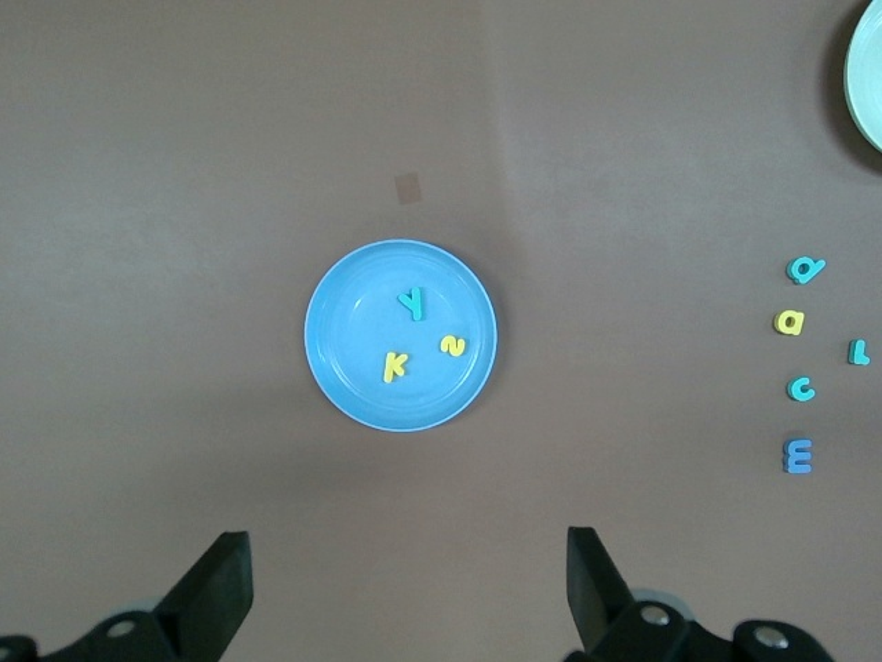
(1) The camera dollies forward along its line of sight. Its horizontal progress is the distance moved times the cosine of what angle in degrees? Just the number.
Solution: 83
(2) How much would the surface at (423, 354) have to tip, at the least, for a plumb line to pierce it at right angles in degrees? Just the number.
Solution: 1
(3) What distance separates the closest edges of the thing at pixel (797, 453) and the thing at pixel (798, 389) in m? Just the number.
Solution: 0.042
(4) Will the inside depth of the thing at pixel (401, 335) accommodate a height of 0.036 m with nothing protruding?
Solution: Nope.
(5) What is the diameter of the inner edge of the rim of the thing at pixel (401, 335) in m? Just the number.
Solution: 0.187
